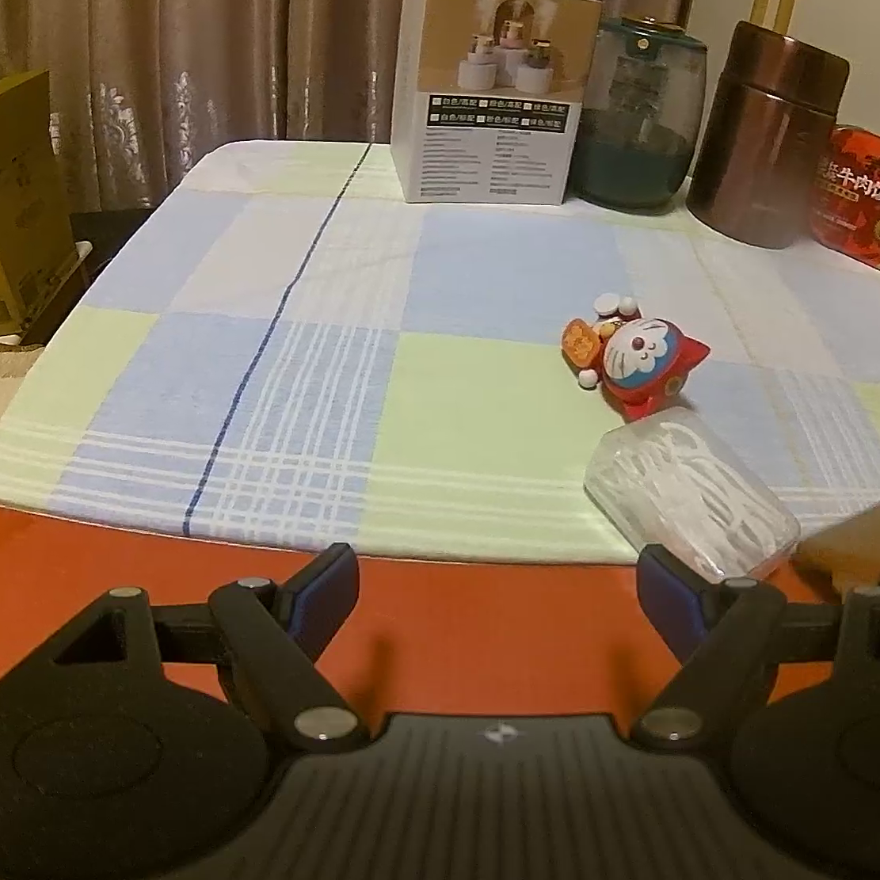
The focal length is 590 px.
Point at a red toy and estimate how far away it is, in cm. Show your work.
Location: (641, 360)
Opposite edges: (603, 387), (653, 318)
Size in pixels = √((653 - 603)² + (387 - 318)²) = 85 px
Actual size ≈ 4.3 cm
Depth = focal length · actual size / size in pixels = 590 · 4.3 / 85 = 29.8 cm
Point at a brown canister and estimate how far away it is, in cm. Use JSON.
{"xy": [773, 116], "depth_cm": 41.5}
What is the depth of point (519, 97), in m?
0.401
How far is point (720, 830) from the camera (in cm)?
4.3
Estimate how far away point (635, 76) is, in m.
0.406
